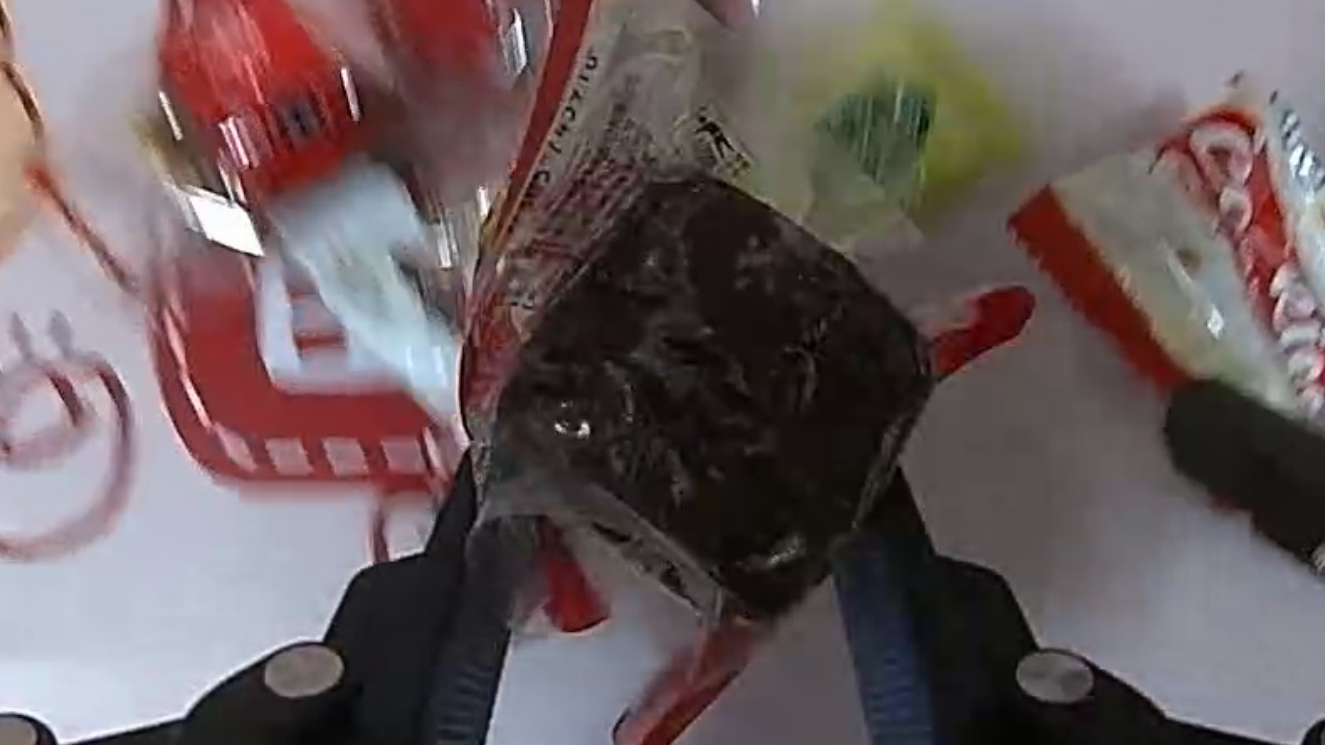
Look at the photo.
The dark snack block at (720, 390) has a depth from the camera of 4 inches.
